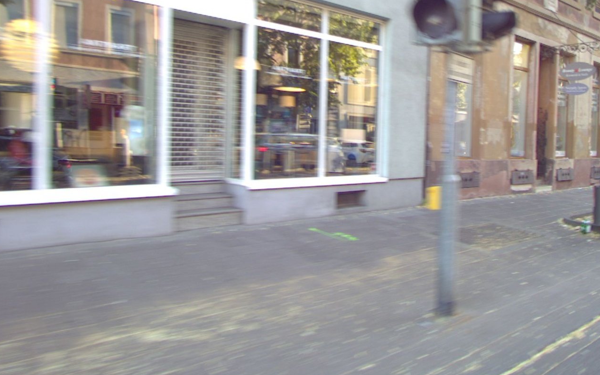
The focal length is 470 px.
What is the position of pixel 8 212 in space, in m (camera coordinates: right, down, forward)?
(-2.94, 0.24, 4.94)

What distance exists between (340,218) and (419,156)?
96.8 inches

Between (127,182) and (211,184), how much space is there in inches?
52.1

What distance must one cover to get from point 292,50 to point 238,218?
5.97 m

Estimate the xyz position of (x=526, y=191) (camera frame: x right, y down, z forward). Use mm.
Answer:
(5683, 91, 11606)

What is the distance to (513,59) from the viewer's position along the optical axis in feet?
35.6

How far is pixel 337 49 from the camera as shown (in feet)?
33.5

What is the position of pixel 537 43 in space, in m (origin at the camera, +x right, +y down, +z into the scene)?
(6.09, -3.55, 11.58)

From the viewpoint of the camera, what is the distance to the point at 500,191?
10928 millimetres

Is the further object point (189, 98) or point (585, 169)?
point (585, 169)

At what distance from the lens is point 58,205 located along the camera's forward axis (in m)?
5.22

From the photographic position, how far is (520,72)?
39.5 feet

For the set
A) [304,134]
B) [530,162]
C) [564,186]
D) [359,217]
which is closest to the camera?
[359,217]

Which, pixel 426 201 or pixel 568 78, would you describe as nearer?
pixel 426 201

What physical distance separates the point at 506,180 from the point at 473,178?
1371 millimetres

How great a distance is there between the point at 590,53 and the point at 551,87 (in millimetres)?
2760

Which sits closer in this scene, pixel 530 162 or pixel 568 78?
pixel 530 162

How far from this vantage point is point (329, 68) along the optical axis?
8.46 meters

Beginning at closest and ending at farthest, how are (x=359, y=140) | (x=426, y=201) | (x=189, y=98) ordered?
(x=189, y=98)
(x=426, y=201)
(x=359, y=140)

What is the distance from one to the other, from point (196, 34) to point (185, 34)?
897 mm

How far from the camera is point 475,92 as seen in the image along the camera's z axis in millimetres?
10350

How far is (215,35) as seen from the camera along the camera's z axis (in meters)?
6.89

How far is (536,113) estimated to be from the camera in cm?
1177
